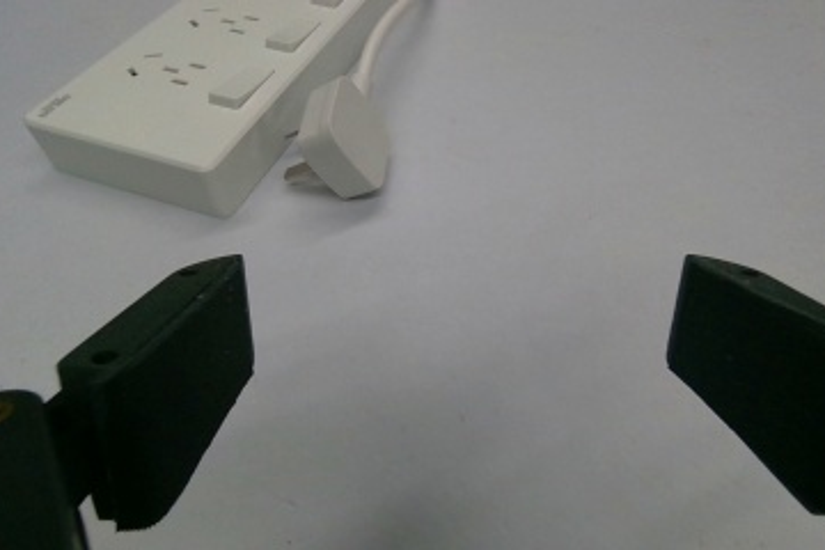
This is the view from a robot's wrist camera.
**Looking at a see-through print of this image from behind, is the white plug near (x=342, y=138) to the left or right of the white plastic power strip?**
left

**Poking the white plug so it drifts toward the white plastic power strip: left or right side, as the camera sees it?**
right

